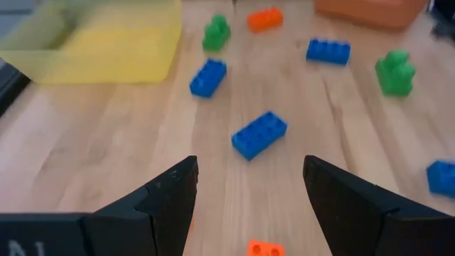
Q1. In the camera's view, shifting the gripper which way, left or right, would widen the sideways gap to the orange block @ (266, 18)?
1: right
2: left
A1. 2

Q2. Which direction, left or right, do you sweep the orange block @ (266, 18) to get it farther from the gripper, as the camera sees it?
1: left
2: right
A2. 2

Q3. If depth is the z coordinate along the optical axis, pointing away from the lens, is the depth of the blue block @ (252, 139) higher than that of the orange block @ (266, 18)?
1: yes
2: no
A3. 2

